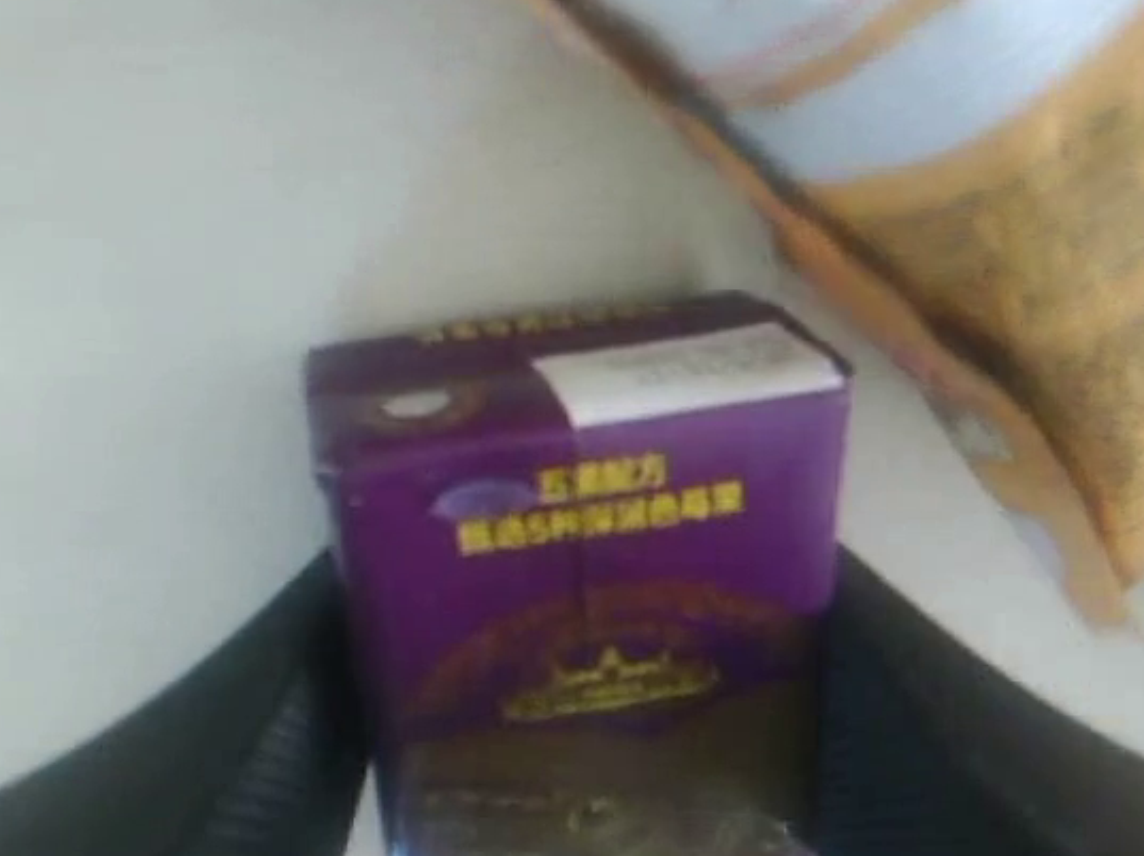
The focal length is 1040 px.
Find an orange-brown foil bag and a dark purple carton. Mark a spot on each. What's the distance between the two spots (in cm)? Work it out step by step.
Orange-brown foil bag: at (1049, 243), depth: about 8.2 cm
Dark purple carton: at (582, 584), depth: about 9.7 cm
Offset in the image plane: about 4.6 cm
Depth offset = 9.7 - 8.2 = 1.5 cm
Distance = sqrt(offset in the image plane^2 + depth offset^2) = sqrt(4.6^2 + 1.5^2) = 4.8 cm
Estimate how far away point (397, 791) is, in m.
0.103
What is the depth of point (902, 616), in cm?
10.5
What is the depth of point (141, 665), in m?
0.123
